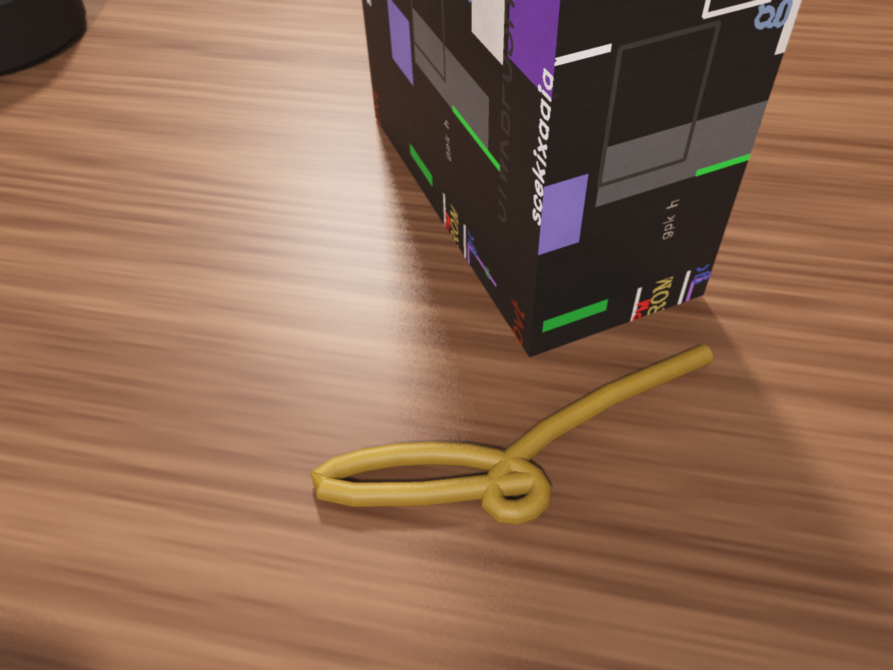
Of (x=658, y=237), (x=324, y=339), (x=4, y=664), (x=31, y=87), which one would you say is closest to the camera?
(x=4, y=664)

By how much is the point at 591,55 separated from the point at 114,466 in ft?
0.54

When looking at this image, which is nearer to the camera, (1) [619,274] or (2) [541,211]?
(2) [541,211]

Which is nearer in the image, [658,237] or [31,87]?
[658,237]

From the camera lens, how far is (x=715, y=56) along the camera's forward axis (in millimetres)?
174

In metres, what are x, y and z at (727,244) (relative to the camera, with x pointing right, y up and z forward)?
(0.098, 0.031, 0.263)

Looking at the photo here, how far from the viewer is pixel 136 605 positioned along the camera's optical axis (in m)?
0.19

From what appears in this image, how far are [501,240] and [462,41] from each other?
0.184ft

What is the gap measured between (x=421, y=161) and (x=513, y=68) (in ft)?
0.33

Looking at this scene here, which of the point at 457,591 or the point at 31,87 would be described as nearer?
the point at 457,591

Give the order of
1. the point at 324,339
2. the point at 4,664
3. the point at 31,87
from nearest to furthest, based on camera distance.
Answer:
the point at 4,664
the point at 324,339
the point at 31,87

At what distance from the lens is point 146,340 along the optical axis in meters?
0.24

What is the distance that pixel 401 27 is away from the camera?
246 mm

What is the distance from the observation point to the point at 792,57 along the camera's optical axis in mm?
341

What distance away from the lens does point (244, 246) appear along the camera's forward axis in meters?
0.27

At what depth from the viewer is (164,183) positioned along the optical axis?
0.967 ft

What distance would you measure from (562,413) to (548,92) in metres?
0.09

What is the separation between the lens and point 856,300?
0.801 ft

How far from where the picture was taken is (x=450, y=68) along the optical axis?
216 millimetres

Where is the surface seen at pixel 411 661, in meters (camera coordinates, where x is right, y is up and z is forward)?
(-0.008, -0.076, 0.175)

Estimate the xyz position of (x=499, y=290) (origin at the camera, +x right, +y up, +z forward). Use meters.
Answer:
(0.017, 0.014, 0.238)

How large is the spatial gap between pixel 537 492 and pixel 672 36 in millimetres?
113

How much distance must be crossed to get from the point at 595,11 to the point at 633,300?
0.10 metres
